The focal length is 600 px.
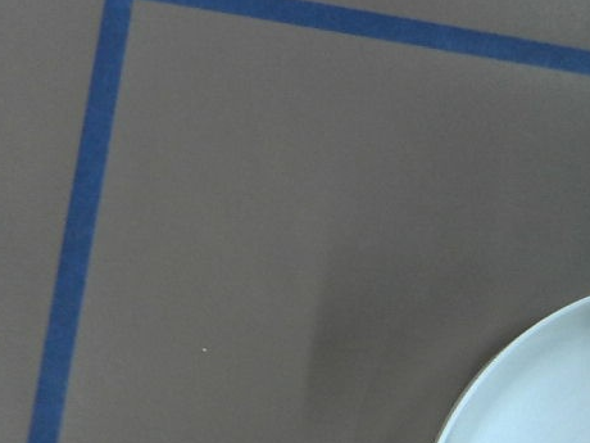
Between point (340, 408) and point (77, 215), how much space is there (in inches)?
5.00

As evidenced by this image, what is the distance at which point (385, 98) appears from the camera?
0.795 ft

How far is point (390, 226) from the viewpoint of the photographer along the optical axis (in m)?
0.240

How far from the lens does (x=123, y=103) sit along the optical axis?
23.1 cm

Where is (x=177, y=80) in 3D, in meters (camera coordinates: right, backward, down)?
(-0.046, -0.234, -0.055)

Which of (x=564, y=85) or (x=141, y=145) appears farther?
(x=564, y=85)

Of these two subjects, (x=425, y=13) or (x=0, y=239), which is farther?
(x=425, y=13)

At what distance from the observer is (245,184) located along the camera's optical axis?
23.5cm

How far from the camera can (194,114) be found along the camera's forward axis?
0.234m

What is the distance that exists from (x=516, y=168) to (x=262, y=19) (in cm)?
12.0

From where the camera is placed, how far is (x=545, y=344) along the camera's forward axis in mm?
234

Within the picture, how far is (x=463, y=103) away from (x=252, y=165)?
91 millimetres

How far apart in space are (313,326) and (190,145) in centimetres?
8.6

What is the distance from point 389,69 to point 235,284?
0.107 m

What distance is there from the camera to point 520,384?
23.6 cm

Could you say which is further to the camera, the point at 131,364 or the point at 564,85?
the point at 564,85

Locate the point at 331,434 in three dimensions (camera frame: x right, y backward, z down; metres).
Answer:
(0.014, -0.234, 0.084)

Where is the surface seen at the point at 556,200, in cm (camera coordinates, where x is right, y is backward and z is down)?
(10.9, -24.8, -0.9)

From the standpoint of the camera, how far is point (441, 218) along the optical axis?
9.55 inches

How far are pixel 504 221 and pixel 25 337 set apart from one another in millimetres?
194

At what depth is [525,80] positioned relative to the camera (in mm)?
249
